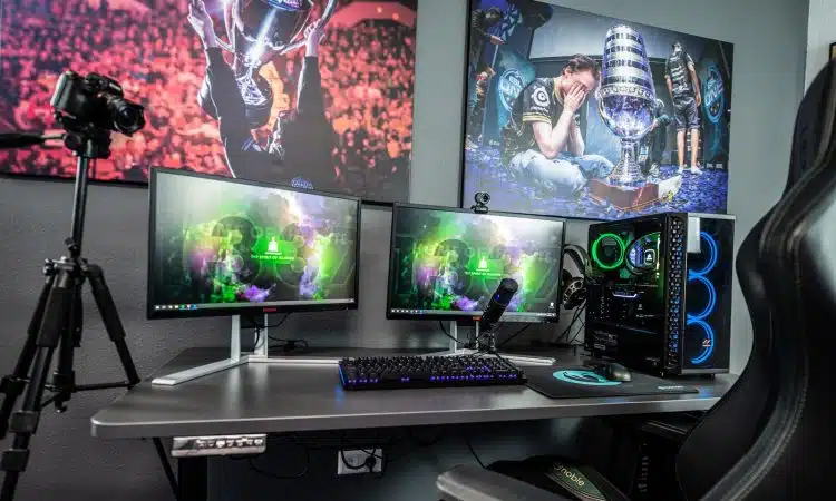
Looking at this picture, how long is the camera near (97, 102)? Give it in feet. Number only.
0.7
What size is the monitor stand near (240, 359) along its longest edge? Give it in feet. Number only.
1.5
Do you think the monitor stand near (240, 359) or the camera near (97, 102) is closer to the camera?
camera
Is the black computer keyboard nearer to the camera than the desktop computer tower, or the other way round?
black computer keyboard
